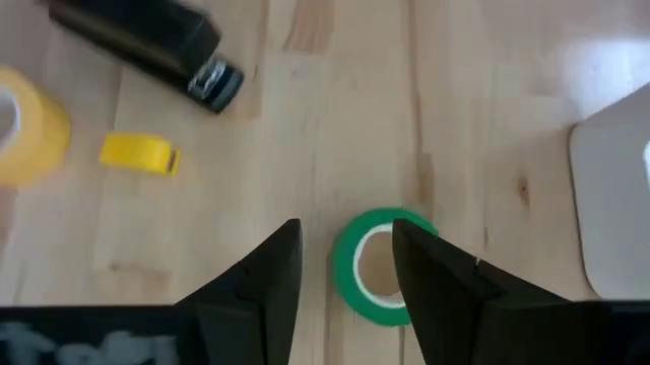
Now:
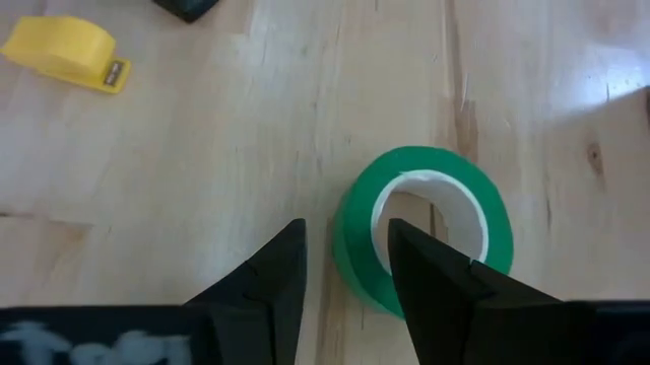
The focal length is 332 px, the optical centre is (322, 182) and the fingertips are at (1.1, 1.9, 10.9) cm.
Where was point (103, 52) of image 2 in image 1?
[164, 156]
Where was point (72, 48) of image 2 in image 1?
[146, 158]
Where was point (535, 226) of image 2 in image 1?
[475, 250]
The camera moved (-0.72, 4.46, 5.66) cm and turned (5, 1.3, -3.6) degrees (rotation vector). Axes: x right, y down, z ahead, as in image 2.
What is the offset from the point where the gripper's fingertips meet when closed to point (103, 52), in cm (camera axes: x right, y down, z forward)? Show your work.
Match in image 1: (164, 156)
Lens distortion: small
With the camera's turn undone = (164, 156) rotated by (-5, -1.3, 3.6) degrees = (156, 175)
Parallax in y = 175 − 52 = 123 px
Pixels from centre = 175 − 182 = -7 px
Depth = (focal length × move down − pixels from centre × move ahead) / parallax = (332 × 4.46 − (-7) × 5.66) / 123 = (1480.72 − (-39.62)) / 123 = 1520.34 / 123 = 12.4 cm
Right of the camera ≈ -8.3 cm
Down from the camera ≈ -5.0 cm
Offset = (right, down, depth) − fingertips = (-8.3, -5.0, 12.4) − (1.1, 1.9, 10.9) = (-9.4, -6.9, 1.5) cm
Would the fingertips close on that exact spot? no
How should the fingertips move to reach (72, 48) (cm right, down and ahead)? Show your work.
Match in image 1: (146, 158)
Lens distortion: small
With the camera's turn undone = (146, 158) rotated by (-5, -1.3, 3.6) degrees = (138, 176)
Parallax in y = 176 − 48 = 128 px
Pixels from centre = 176 − 182 = -6 px
Depth = (focal length × move down − pixels from centre × move ahead) / parallax = (332 × 4.46 − (-6) × 5.66) / 128 = (1480.72 − (-33.96)) / 128 = 1514.68 / 128 = 11.8 cm
Right of the camera ≈ -9.0 cm
Down from the camera ≈ -4.9 cm
Offset = (right, down, depth) − fingertips = (-9.0, -4.9, 11.8) − (1.1, 1.9, 10.9) = (-10.1, -6.8, 0.9) cm
Would the fingertips close on that exact spot? no
